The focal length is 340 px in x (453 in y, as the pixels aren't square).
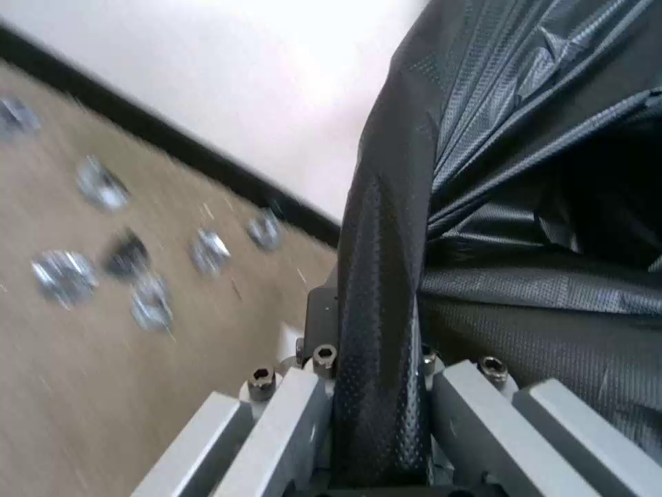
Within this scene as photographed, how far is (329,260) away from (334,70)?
28.6 cm

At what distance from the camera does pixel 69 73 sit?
0.49 meters

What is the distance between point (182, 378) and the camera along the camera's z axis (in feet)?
1.50

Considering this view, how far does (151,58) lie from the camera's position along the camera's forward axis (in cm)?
47.6

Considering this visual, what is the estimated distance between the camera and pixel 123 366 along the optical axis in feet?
1.40

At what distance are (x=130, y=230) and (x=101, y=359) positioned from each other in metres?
0.15

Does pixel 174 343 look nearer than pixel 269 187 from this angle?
Yes

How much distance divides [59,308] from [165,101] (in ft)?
0.86

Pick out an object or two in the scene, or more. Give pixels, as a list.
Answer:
- film (385, 289)

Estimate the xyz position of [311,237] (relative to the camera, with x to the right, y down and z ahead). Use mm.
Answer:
(-40, -25, 662)

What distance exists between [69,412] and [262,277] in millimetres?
286

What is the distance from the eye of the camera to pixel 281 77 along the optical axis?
0.48m

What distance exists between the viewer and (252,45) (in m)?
0.45

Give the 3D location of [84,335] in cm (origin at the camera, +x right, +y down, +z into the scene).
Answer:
(-31.0, 7.6, 41.9)

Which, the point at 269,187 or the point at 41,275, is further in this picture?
the point at 269,187

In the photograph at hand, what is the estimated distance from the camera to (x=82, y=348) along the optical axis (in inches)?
16.23

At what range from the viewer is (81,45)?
46.9cm
